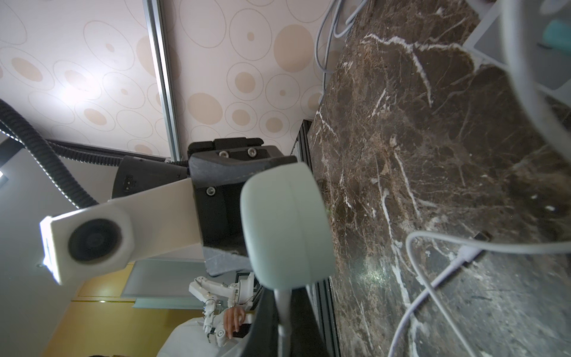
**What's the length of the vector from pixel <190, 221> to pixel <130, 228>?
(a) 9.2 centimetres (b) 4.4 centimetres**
b

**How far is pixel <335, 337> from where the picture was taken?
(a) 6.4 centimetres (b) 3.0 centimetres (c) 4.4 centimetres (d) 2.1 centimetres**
a

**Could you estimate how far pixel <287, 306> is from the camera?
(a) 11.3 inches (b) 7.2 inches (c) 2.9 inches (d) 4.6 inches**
c

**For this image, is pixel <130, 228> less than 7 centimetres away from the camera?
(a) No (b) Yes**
a

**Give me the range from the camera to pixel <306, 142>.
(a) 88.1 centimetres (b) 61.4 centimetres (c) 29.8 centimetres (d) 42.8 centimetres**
b

